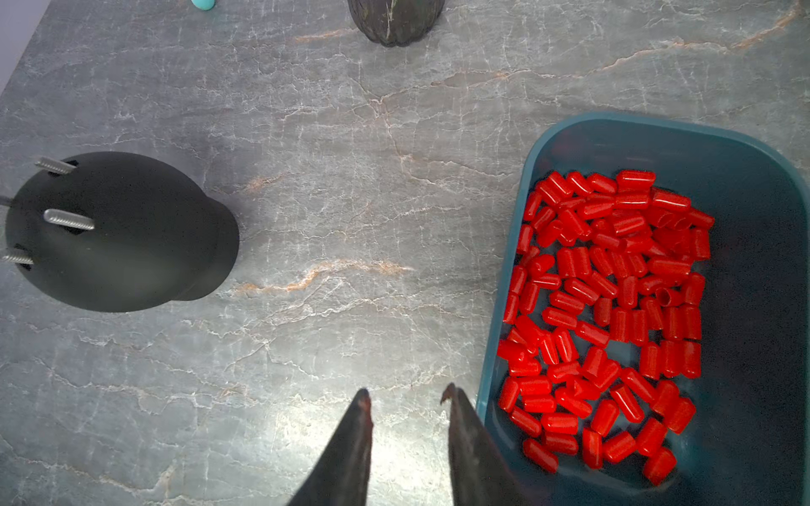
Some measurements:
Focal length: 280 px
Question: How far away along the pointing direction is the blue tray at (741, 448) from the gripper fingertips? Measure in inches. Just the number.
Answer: 1.6

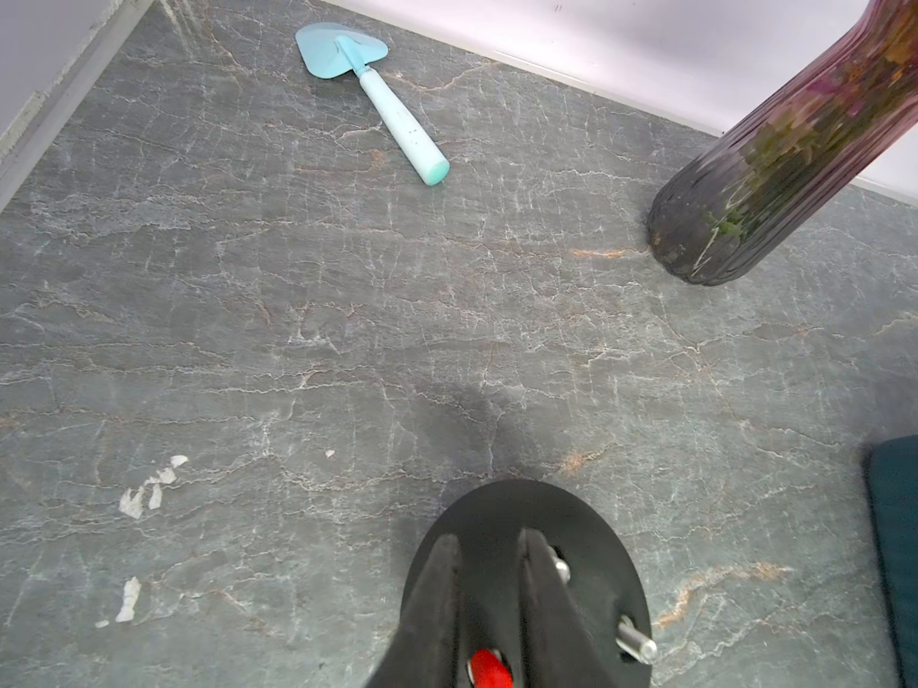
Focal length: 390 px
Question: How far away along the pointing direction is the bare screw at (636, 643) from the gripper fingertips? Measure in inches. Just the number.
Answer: 0.7

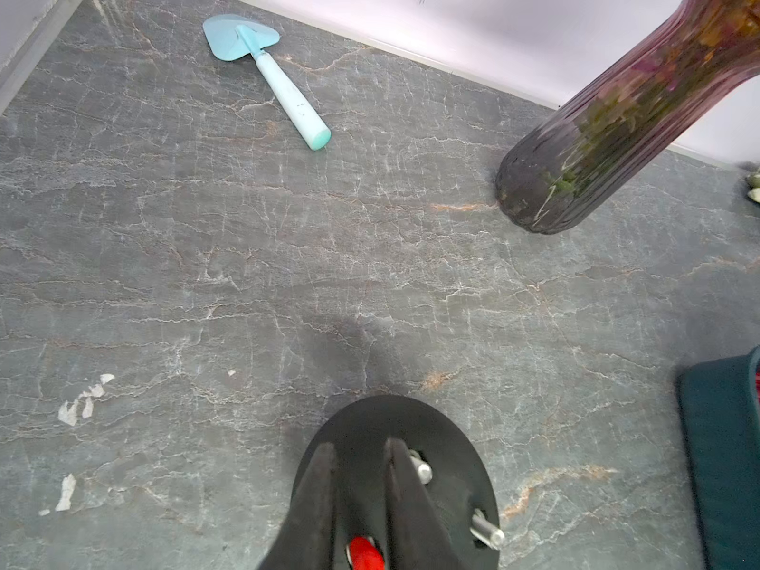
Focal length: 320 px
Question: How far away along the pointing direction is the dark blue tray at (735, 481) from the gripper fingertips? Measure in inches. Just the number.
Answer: 4.1

